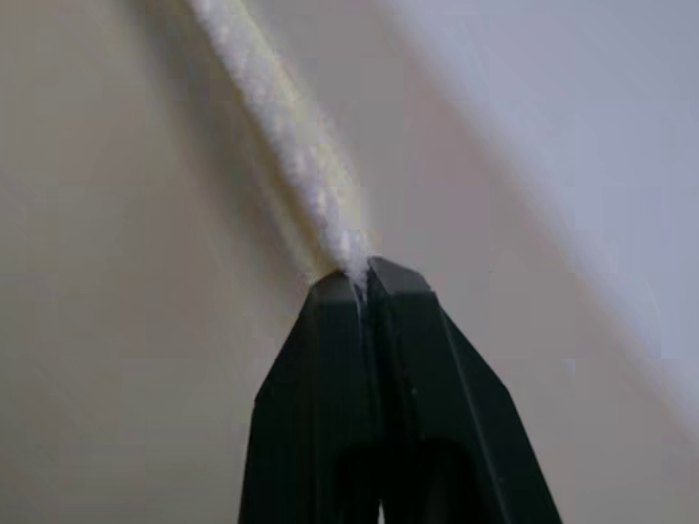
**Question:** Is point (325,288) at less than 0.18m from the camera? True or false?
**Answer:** True

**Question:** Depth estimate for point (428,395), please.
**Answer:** Approximately 0.062m

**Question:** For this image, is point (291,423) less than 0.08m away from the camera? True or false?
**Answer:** True

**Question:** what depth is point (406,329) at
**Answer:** Approximately 0.069m

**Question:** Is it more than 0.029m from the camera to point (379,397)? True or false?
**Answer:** True

